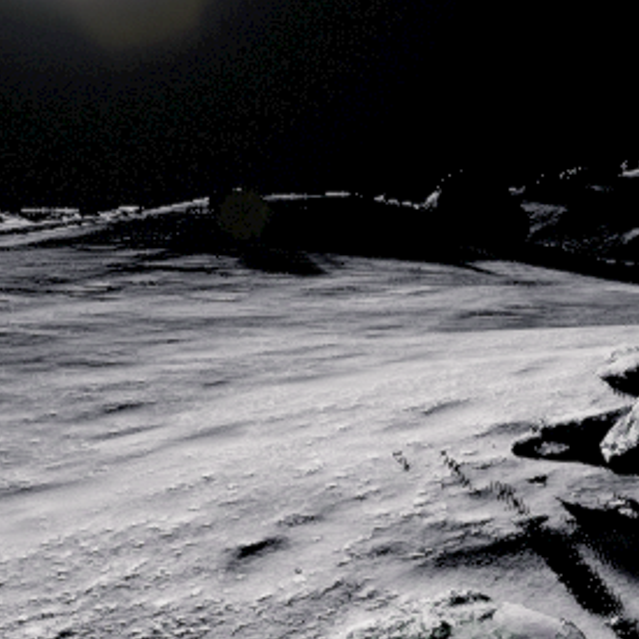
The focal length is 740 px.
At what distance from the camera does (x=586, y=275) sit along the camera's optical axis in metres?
24.3

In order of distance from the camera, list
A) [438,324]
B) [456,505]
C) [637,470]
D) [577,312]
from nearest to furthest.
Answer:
[637,470] → [456,505] → [438,324] → [577,312]

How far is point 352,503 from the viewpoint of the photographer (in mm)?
4484

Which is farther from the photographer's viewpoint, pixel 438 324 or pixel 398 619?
pixel 438 324

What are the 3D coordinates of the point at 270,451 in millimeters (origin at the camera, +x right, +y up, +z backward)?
(-400, -1060, -5887)

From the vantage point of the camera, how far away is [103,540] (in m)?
4.54

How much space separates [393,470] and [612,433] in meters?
1.67

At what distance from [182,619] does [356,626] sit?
0.84 m

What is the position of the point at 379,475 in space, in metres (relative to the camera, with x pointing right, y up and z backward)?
(0.39, -1.03, -4.90)

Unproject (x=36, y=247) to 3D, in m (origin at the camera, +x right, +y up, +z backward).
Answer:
(-10.93, 2.72, -28.10)

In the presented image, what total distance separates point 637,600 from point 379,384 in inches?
200

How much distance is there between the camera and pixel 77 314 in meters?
16.4

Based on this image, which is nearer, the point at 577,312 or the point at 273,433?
the point at 273,433

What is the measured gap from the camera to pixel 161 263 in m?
24.0

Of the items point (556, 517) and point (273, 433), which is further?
point (273, 433)

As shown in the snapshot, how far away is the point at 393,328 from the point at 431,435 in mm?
8100

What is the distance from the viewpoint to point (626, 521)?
367 centimetres

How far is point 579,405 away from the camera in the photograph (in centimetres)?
571

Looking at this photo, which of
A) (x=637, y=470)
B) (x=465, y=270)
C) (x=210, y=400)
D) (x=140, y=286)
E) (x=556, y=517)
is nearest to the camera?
(x=637, y=470)

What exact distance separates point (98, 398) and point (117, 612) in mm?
6052

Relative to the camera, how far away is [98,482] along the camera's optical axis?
5873 millimetres

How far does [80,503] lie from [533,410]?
11.4 feet

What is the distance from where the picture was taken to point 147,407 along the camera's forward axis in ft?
28.7
